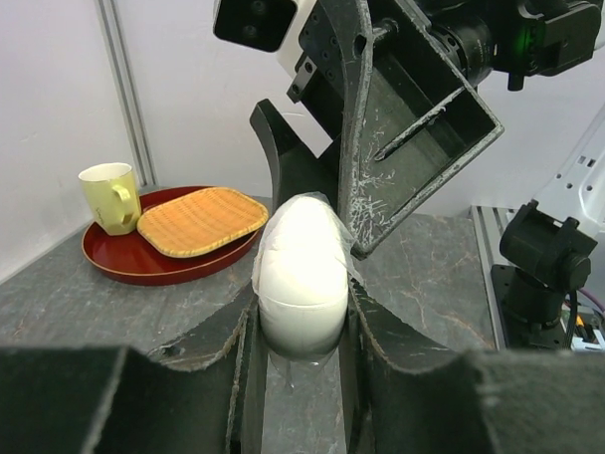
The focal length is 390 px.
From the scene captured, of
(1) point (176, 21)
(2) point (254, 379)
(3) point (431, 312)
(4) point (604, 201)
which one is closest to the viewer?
(2) point (254, 379)

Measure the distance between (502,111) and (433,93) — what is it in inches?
23.79

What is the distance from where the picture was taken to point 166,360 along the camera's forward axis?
0.069 meters

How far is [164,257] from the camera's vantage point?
0.629 meters

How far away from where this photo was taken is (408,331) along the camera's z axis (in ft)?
0.293

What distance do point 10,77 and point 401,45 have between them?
682 mm

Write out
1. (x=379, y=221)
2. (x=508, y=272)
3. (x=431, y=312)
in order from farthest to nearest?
(x=508, y=272) > (x=431, y=312) > (x=379, y=221)

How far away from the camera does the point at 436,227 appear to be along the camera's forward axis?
0.701 meters

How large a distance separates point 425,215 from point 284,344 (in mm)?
681

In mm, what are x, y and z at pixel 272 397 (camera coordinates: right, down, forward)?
(-32, 181, 412)

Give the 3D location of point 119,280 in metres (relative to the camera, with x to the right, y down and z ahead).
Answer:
(-0.271, 0.079, 0.582)

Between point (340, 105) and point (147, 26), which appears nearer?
point (340, 105)

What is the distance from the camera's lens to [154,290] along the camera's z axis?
571 mm

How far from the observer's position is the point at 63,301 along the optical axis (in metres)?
0.555

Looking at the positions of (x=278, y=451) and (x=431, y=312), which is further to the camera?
(x=431, y=312)

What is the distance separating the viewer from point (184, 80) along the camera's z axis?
794 millimetres

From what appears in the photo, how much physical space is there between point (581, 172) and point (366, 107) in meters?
0.365

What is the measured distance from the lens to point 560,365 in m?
0.033

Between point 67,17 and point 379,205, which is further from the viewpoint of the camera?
point 67,17

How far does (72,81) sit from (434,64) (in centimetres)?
75.7

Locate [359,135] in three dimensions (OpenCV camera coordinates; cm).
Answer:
(2.1, -3.4, 14.4)

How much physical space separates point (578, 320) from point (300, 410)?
1.238 feet

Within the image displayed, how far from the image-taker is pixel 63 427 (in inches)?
1.20
